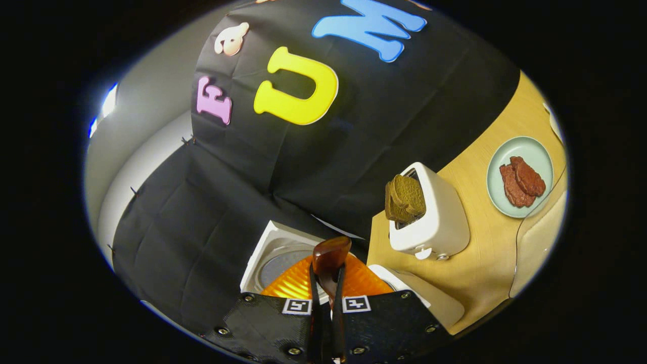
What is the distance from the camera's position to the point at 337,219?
30.19 inches

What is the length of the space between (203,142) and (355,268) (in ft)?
3.576

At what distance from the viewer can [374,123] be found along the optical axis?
0.453 metres

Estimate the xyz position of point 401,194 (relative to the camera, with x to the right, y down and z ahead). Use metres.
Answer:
(0.143, 0.021, 0.280)

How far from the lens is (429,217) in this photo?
22.5 cm

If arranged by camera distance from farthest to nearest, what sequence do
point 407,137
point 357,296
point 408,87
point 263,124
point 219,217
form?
point 219,217 → point 263,124 → point 407,137 → point 408,87 → point 357,296

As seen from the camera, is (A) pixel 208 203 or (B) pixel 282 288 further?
(A) pixel 208 203

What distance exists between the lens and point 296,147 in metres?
0.611

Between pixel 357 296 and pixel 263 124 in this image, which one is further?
pixel 263 124

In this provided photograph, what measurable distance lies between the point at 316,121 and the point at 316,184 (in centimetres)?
30.3

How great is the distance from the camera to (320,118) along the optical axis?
0.500 m

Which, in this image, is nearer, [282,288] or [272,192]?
[282,288]

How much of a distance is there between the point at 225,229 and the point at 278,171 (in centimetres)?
47.1

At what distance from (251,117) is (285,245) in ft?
1.948

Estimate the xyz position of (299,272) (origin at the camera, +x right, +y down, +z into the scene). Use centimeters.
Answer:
(-1.8, 7.0, 9.9)

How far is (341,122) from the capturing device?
1.599 feet

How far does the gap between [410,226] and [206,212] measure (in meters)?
0.945

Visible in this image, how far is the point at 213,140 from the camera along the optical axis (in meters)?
0.734

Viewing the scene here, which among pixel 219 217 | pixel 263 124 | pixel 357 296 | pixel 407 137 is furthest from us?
pixel 219 217

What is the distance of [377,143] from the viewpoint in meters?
0.498

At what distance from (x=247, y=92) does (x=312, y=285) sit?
71.2cm

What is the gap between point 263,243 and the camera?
23.4 cm

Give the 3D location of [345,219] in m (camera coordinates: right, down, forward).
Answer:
(0.100, 0.185, 0.748)
